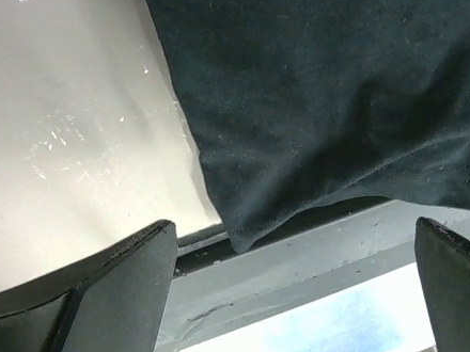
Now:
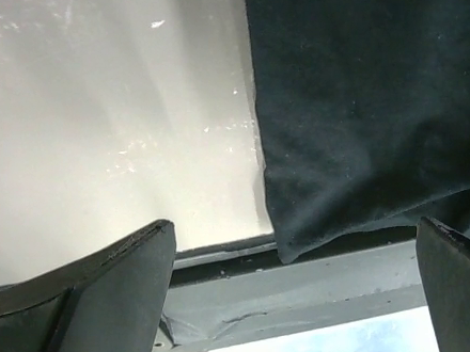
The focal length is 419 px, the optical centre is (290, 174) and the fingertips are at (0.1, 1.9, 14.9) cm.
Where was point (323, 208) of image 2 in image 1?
[271, 188]
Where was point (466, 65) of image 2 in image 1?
[404, 11]
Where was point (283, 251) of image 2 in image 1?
[235, 240]
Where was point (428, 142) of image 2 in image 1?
[374, 102]
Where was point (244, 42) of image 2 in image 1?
[142, 7]
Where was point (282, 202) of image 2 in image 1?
[225, 188]
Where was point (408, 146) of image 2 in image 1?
[353, 109]
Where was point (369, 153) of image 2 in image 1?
[312, 121]
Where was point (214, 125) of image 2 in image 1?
[130, 113]
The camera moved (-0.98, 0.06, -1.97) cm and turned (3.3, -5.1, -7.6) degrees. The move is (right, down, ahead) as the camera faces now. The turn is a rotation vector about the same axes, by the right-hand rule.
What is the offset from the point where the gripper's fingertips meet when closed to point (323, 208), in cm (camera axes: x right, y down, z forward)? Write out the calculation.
In image 1: (271, 188)
Lens distortion: small
Corrected for the turn = (271, 188) rotated by (-3.3, 5.1, 7.6) degrees = (305, 212)
Shift in x = 305 - 323 = -18 px
Pixels from centre = 305 - 290 = 15 px
Depth = (focal length · move right - pixels from centre · move ahead) / shift = (419 · (-0.98) - 15 · (-1.97)) / (-18) = (-410.62 - (-29.55)) / (-18) = -381.07 / (-18) = 21.2 cm
Right of the camera = (x - centre x) · depth / focal length = (323 - 290) · 21.2 / 419 = 1.7 cm
Down from the camera = (y - centre y) · depth / focal length = (208 - 174) · 21.2 / 419 = 1.7 cm
Offset = (right, down, depth) - fingertips = (1.7, 1.7, 21.2) - (0.1, 1.9, 14.9) = (1.6, -0.2, 6.3) cm
Between the fingers? no
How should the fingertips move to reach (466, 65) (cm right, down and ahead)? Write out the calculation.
In image 1: (404, 11)
Lens distortion: small
Corrected for the turn = (404, 11) rotated by (-3.3, 5.1, 7.6) degrees = (462, 53)
Shift in y = 53 - 65 = -12 px
Pixels from centre = 53 - 174 = -121 px
Depth = (focal length · move down - pixels from centre · move ahead) / shift = (419 · 0.06 - (-121) · (-1.97)) / (-12) = (25.14 - 238.37) / (-12) = -213.23 / (-12) = 17.8 cm
Right of the camera = (x - centre x) · depth / focal length = (466 - 290) · 17.8 / 419 = 7.5 cm
Down from the camera = (y - centre y) · depth / focal length = (65 - 174) · 17.8 / 419 = -4.6 cm
Offset = (right, down, depth) - fingertips = (7.5, -4.6, 17.8) - (0.1, 1.9, 14.9) = (7.4, -6.5, 2.9) cm
Between the fingers? no
